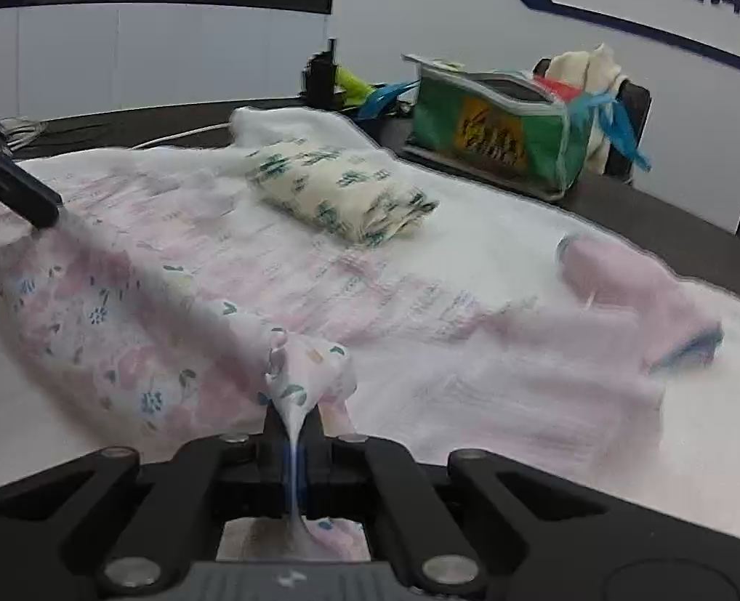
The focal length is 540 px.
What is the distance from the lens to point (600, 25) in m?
2.23

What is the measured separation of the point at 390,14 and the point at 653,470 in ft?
9.83

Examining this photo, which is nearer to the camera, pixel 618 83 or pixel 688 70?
pixel 618 83

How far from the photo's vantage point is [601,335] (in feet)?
1.02

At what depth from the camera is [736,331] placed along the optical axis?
0.47 meters

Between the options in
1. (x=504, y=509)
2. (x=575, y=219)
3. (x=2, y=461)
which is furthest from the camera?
(x=575, y=219)

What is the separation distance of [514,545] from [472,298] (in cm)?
36.9

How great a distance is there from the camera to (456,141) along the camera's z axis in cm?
82.6

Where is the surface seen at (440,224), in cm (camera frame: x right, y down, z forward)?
(7.6, -7.9, 56.7)

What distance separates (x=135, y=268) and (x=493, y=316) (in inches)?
9.42

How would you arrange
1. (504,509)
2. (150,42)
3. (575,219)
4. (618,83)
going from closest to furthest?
1. (504,509)
2. (575,219)
3. (618,83)
4. (150,42)

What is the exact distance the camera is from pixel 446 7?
265.1 centimetres

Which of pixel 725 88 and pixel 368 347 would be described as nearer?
pixel 368 347

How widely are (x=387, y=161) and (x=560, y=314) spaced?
0.43 meters

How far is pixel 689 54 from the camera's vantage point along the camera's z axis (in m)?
2.01

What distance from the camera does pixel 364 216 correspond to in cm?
47.6

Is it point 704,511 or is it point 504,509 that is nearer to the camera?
point 504,509

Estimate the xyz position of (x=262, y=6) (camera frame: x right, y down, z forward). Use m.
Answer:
(-0.468, -1.377, 2.237)

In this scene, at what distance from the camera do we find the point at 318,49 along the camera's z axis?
2577 mm

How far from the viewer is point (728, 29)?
1836 millimetres

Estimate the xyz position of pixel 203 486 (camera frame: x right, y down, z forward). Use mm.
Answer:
(-25, 29, 77)

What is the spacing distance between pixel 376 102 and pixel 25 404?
0.84m

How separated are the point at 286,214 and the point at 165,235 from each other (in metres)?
0.13
